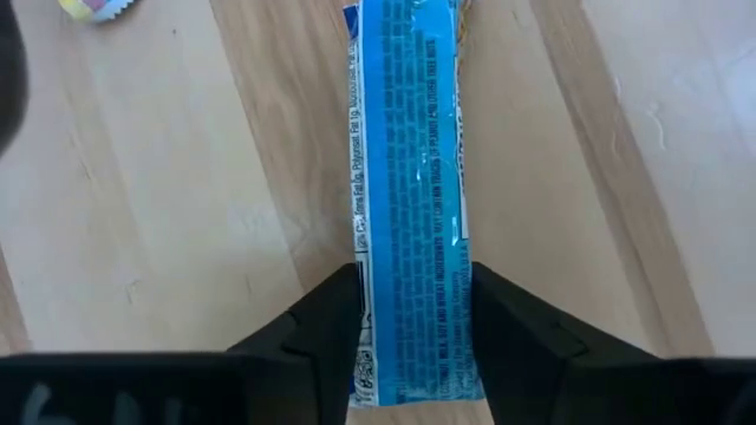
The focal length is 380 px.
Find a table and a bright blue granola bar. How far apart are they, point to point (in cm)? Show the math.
Table: pixel (177, 213), depth ~ 11.3 cm
Bright blue granola bar: pixel (409, 177), depth ~ 9.2 cm
Difference across the image ~ 6.8 cm
Depth difference = 11.3 - 9.2 = 2.1 cm
Total distance = sqrt(difference across the image**2 + depth difference**2) = sqrt(6.8**2 + 2.1**2) = 7.1 cm
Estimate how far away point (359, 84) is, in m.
0.094
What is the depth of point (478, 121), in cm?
10.9
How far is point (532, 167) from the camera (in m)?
0.108
